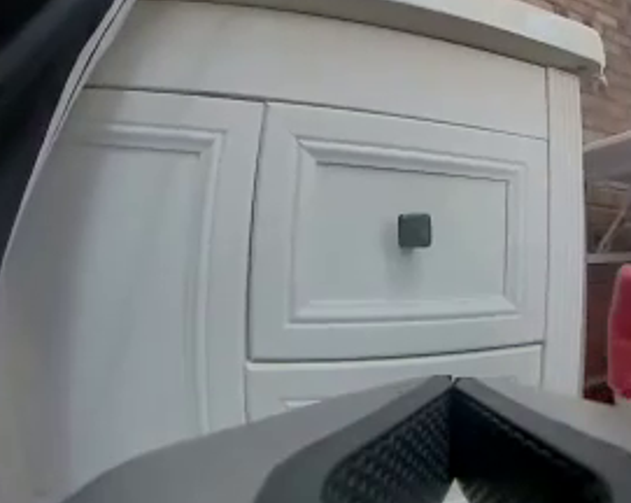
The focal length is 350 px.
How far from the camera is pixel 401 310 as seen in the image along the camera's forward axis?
319 millimetres

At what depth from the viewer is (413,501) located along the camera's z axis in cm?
8.6

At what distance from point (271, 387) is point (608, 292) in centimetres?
91.9

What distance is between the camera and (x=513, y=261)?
0.316 m

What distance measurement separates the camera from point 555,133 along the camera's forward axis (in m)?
0.309

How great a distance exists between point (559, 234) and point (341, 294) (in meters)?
0.241

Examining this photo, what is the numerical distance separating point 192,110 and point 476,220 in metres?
0.285

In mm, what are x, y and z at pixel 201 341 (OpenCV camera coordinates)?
(-100, 77, 318)

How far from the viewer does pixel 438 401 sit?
9.5 centimetres

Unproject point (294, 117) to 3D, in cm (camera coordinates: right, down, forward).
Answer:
(-2.3, -11.8, 31.0)

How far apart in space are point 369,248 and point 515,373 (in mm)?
206

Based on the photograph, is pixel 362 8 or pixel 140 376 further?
pixel 140 376

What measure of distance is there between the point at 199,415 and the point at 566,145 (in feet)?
1.520

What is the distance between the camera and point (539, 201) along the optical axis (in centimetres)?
31.2

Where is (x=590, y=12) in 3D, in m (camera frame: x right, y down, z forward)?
(0.857, -0.803, 0.752)

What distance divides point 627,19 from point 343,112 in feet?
4.368

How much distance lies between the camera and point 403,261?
0.319m

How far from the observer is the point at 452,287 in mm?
320

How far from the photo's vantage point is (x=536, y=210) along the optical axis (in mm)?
313
